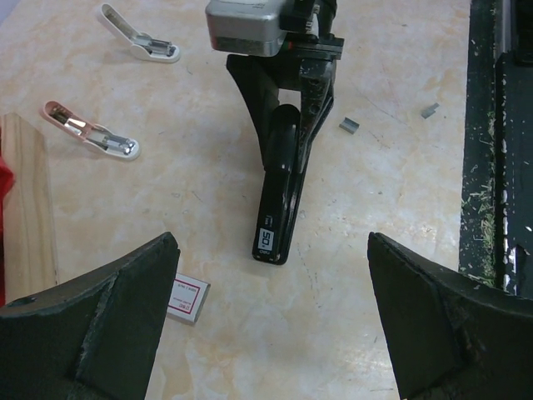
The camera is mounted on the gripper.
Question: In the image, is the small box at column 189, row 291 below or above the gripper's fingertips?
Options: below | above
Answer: below

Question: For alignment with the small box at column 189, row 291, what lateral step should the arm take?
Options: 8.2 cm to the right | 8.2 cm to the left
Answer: 8.2 cm to the left

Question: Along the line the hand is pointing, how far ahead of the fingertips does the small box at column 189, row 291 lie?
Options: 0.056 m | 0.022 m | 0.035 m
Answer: 0.056 m

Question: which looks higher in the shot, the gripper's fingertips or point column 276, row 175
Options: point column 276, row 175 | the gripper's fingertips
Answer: point column 276, row 175

